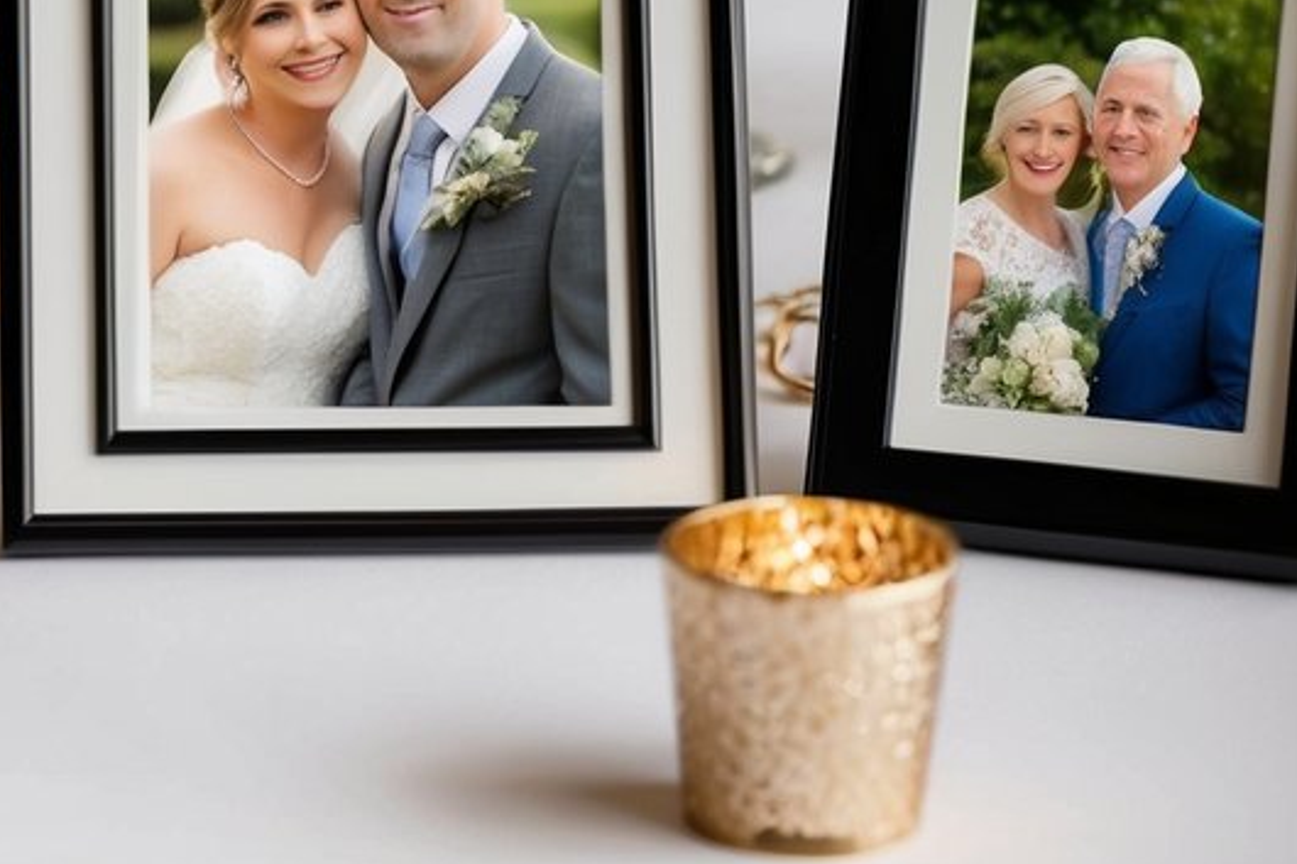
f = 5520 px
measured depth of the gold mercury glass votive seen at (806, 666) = 1.24 metres.
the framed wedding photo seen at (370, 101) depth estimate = 1.40 metres.
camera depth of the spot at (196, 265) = 1.39 metres.
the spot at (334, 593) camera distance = 1.39 metres.
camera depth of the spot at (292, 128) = 1.40 metres.
